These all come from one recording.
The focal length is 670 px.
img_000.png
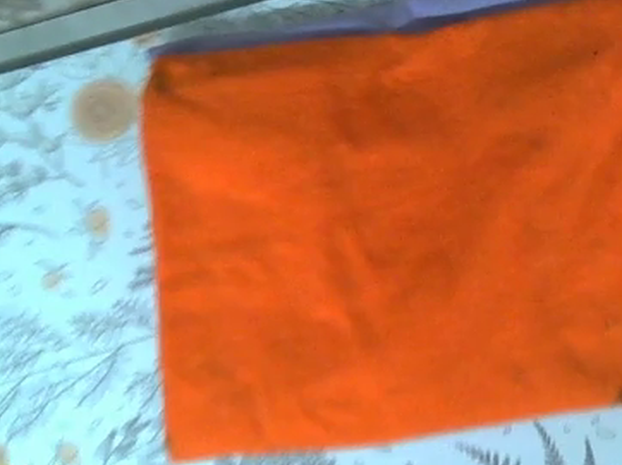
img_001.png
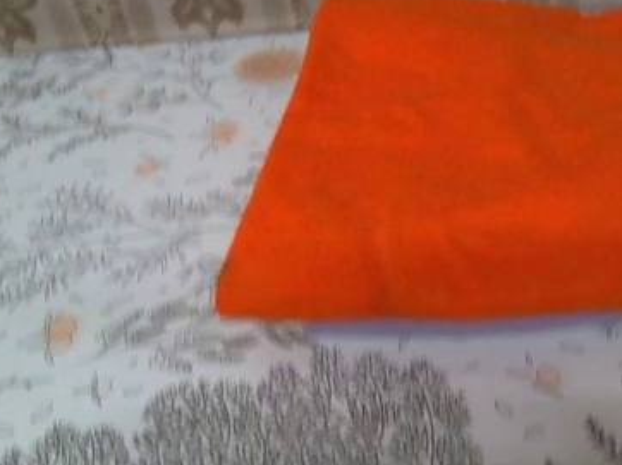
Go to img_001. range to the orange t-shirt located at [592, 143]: 228 mm
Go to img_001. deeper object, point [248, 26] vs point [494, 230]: point [248, 26]
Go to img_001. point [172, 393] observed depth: 228 mm
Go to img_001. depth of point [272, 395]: 221 mm
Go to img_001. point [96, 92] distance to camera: 392 mm
